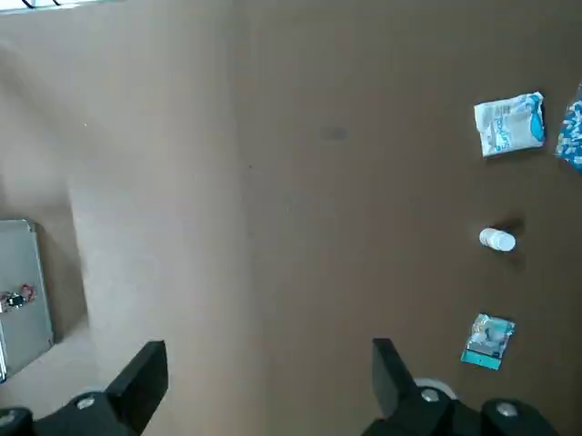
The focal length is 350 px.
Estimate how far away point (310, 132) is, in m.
0.610
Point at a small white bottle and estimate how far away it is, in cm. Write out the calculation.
Location: (492, 238)
Edges: (480, 234), (515, 246)
Apparent span = √((515 - 480)² + (246 - 234)²) = 37 px
Actual span ≈ 5.9 cm
Depth = focal length · actual span / apparent span = 350 · 5.9 / 37 = 55.8 cm
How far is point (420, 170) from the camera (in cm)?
61.7
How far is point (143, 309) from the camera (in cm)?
65.7
